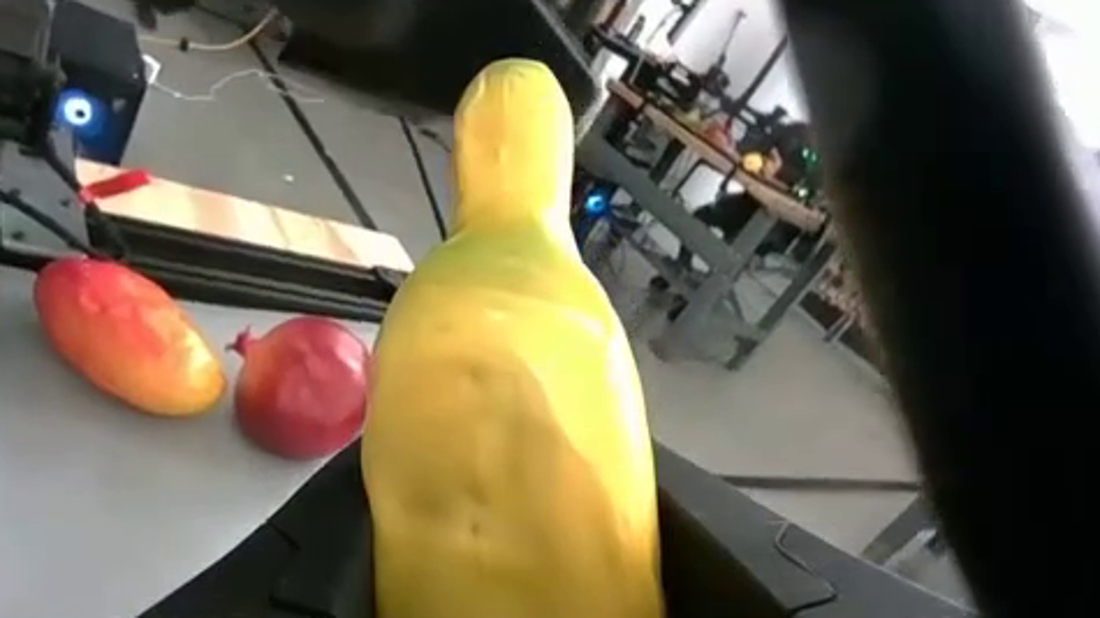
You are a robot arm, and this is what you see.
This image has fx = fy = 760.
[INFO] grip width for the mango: 5.9 centimeters.
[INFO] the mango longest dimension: 10.9 centimeters.
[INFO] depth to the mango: 38.7 centimeters.
